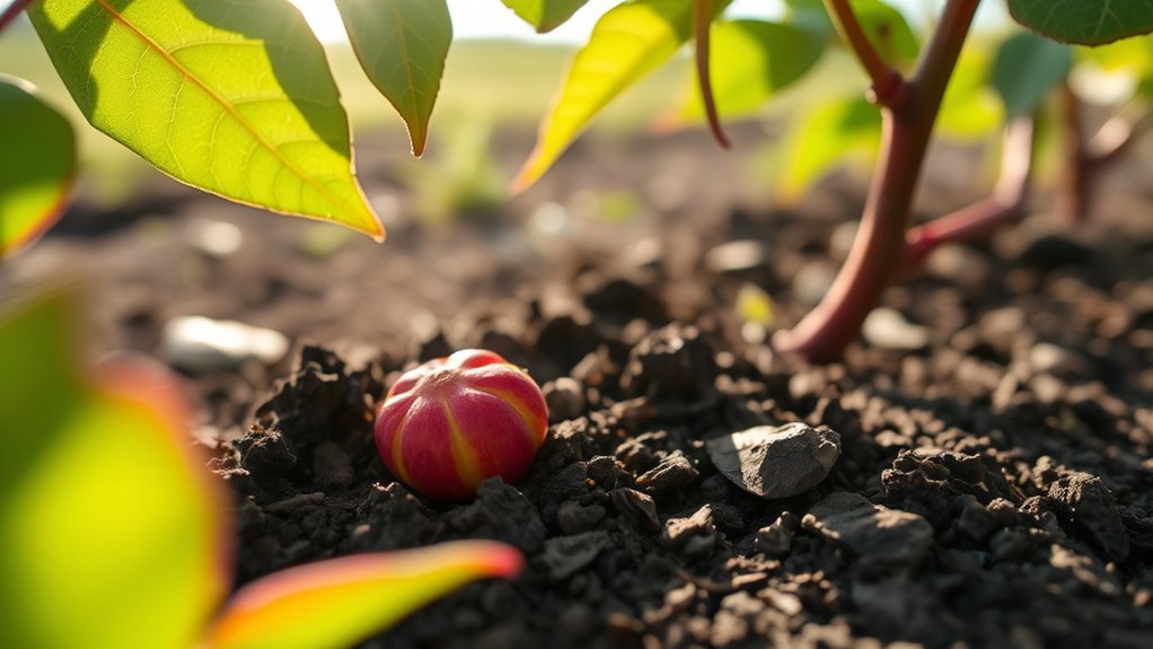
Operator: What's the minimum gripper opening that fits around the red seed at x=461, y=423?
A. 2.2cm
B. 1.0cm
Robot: A. 2.2cm
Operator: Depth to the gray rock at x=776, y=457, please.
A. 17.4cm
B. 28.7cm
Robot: A. 17.4cm
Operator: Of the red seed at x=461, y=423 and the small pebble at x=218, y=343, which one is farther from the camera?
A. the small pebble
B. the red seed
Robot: A. the small pebble
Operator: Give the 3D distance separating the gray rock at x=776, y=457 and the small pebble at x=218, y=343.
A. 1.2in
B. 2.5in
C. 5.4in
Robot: C. 5.4in
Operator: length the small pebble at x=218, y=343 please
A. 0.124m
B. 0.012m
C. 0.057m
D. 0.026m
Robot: D. 0.026m
